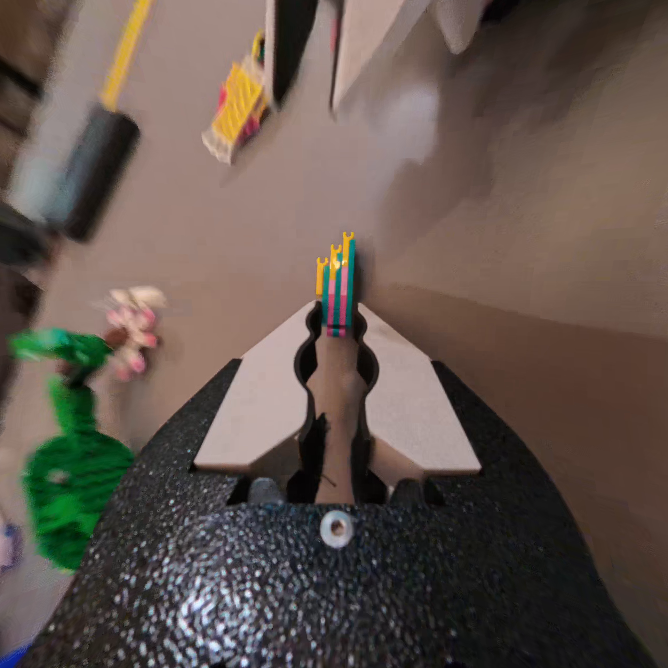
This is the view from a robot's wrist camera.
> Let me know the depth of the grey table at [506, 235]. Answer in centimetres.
13.4 cm.
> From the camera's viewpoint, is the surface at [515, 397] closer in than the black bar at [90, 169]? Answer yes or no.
Yes.
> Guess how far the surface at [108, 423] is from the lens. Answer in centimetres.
23.7 cm.
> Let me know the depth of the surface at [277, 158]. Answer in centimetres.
19.9 cm.
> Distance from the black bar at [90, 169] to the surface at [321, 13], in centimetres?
24.0 cm.
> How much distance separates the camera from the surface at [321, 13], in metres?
0.202 m.
